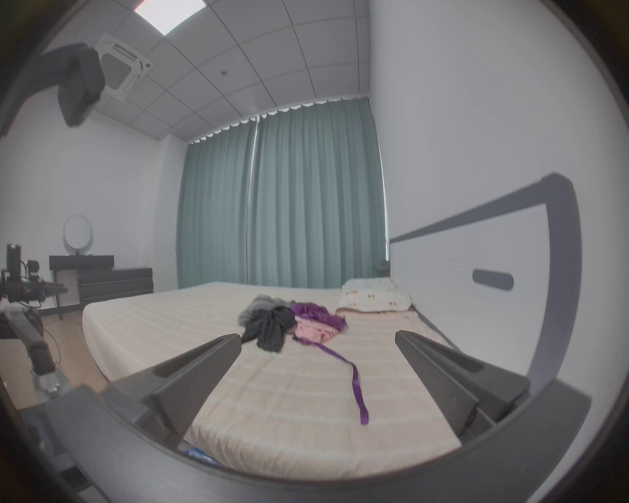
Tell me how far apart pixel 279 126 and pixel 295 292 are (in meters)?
2.277

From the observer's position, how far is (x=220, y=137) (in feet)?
7.639

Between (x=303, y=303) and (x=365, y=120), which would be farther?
(x=365, y=120)

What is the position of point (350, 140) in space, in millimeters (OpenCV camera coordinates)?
(458, -1388, 1862)

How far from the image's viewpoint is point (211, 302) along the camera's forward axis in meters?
1.053

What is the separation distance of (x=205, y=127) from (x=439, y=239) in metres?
3.561

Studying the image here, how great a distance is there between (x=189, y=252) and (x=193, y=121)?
2206 millimetres

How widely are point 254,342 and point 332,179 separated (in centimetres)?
185.0

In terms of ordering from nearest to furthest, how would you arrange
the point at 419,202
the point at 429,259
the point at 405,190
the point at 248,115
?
the point at 429,259 → the point at 419,202 → the point at 405,190 → the point at 248,115

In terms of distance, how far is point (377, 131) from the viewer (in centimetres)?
176.7

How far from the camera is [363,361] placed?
18.38 inches

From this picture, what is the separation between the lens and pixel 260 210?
2.115 m

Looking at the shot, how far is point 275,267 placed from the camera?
206.6cm

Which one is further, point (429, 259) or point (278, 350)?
point (429, 259)

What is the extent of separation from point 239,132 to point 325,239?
2.223m

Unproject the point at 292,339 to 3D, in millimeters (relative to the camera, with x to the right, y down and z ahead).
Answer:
(-85, 350, 632)

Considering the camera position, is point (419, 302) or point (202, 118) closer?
point (419, 302)

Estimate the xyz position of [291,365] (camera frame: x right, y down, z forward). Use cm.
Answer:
(-6.9, 34.8, 45.9)

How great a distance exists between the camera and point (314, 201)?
1.961 meters

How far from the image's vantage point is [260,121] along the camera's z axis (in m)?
2.155

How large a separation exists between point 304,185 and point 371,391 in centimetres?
203.4

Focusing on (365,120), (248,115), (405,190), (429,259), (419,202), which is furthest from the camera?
(248,115)

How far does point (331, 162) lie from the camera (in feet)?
6.297
